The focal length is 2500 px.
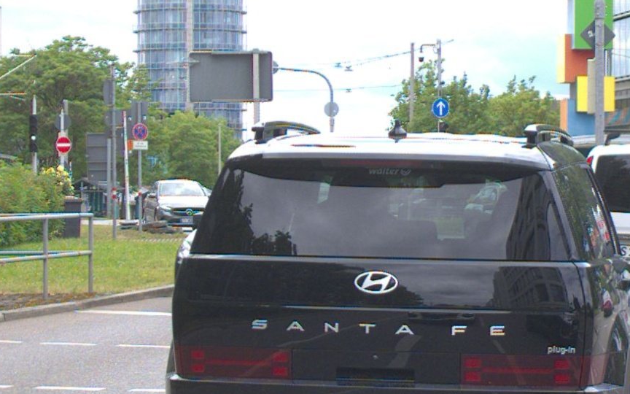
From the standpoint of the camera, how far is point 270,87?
1764 inches

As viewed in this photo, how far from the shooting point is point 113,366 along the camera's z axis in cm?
1957

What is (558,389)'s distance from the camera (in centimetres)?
915

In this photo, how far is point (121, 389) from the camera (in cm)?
1769

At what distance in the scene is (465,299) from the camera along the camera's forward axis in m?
9.08

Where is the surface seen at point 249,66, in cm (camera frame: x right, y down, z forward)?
(-118, -232, 4485)

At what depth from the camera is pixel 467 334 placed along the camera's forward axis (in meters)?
9.15

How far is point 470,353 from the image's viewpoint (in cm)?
910

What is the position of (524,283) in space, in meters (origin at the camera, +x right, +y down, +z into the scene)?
(0.76, 0.31, 9.06)

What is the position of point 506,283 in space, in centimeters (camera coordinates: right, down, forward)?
(70, 31, 908)

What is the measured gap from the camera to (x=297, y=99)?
147 feet

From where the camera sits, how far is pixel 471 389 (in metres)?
9.04
